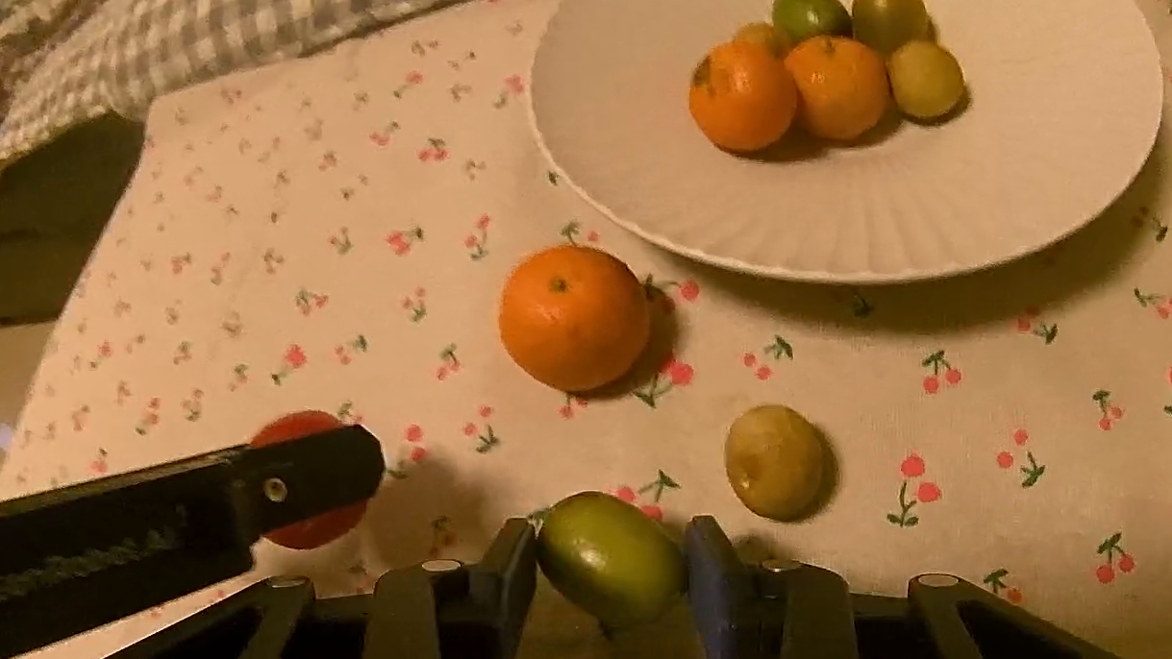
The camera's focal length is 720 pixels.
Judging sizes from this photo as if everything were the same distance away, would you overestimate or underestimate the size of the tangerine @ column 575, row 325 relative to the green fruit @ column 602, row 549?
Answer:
underestimate
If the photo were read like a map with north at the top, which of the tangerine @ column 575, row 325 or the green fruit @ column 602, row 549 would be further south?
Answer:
the green fruit
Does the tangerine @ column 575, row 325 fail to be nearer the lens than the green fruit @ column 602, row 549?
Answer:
yes
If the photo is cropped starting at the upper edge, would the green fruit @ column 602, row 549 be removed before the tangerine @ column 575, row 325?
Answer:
no
